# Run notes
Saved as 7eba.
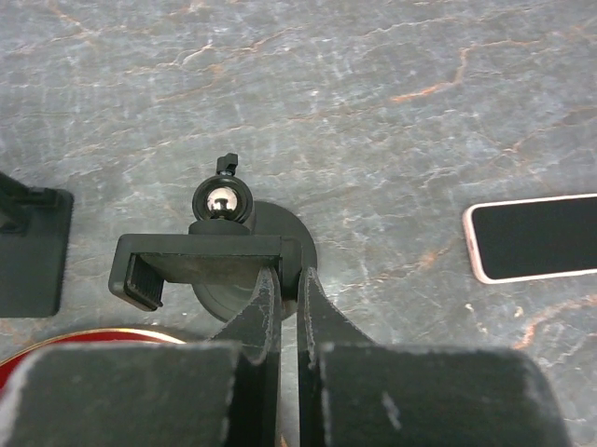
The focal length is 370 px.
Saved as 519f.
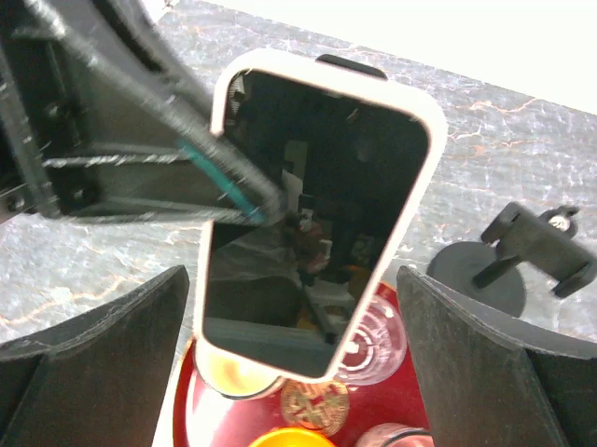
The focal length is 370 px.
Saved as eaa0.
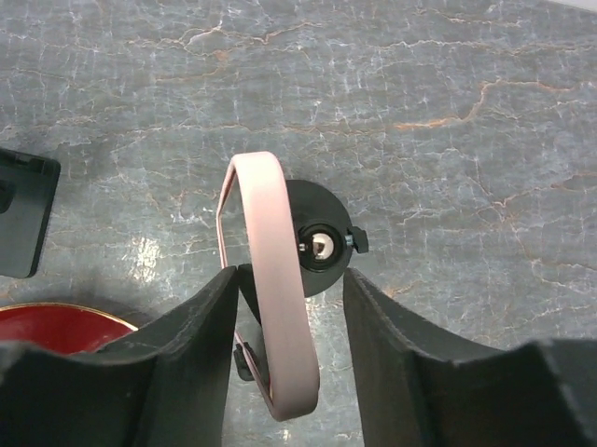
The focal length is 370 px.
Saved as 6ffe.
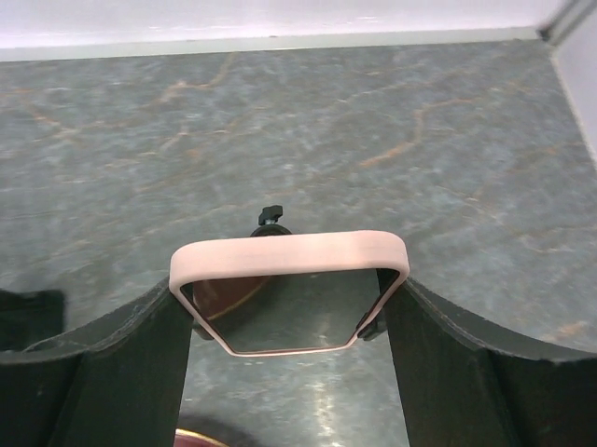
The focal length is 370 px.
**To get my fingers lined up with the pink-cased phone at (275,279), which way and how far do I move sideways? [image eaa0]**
left: 0.5cm

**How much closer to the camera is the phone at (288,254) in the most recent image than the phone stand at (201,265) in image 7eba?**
3.4cm

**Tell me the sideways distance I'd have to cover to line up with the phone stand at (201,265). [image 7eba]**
left: 3.6cm

